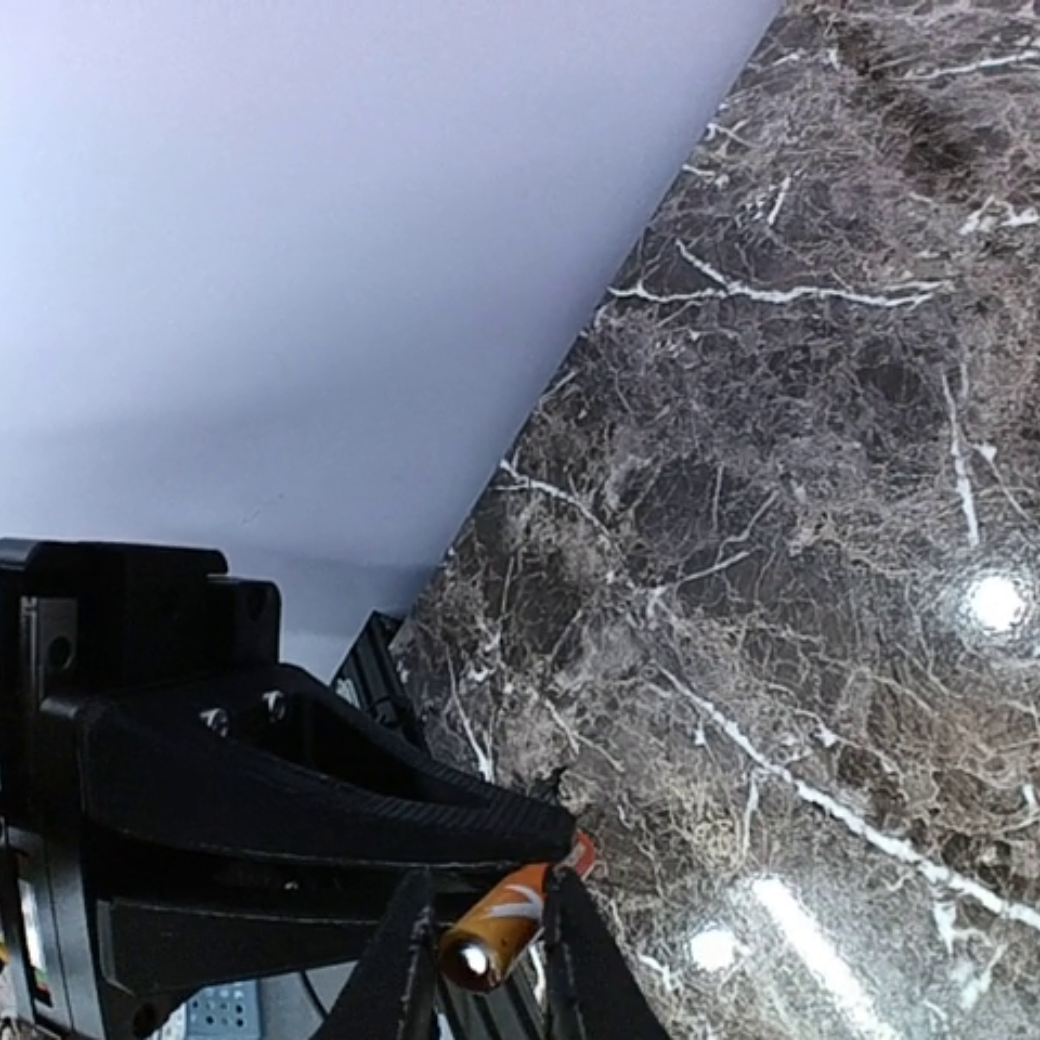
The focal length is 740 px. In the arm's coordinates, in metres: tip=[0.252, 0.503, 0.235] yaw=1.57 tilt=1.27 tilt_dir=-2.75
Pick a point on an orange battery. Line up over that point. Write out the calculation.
Orange battery: pixel (479, 952)
Spot straight below the gripper: (968, 895)
Offset right in the image ≈ 0.013 m, after correcting for the viewing angle (in raw pixels, the point is left of the landing spot)
Offset up in the image ≈ -0.009 m
Image right, in the arm's axes = (cos(yaw), sin(yaw)) = (cos(1.57), sin(1.57)) = (0.001, 1.000)
Image up, in the arm's axes = (-sin(yaw), cos(yaw)) = (-1.000, 0.001)
Move = offset right * image right + offset up * image up = 0.013 * (0.001, 1.000) + (-0.009) * (-1.000, 0.001) = (0.009, 0.013) m
Target = tip + move = (0.252, 0.503) + (0.009, 0.013) = (0.261, 0.516) m
Distance to move = sqrt(0.009^2 + 0.013^2) = 0.016 m
Lined up before the move (within 0.02 m)? 0.016 < 0.02, so yes
